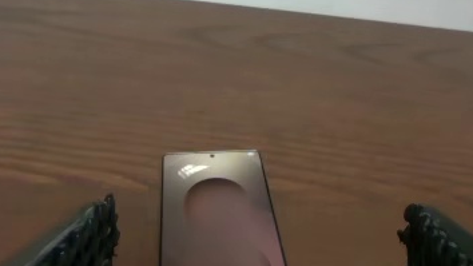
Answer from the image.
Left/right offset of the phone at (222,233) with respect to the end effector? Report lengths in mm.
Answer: left by 31 mm
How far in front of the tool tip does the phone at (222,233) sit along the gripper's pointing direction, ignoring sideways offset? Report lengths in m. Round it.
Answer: 0.13 m
